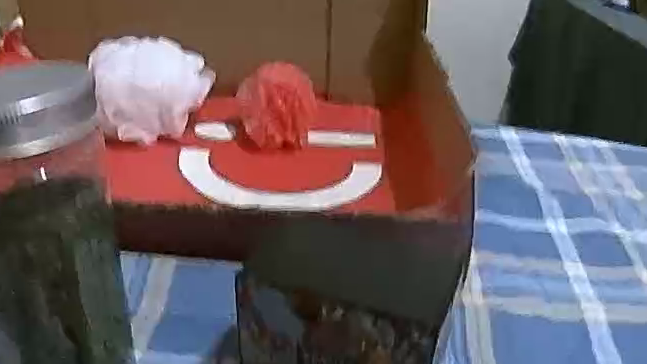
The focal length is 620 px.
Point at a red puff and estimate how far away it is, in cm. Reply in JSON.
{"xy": [275, 99], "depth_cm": 42.0}
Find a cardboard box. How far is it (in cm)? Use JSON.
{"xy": [331, 9], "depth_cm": 47.7}
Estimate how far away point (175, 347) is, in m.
0.262
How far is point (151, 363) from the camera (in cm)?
25.4
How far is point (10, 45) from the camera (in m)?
0.510
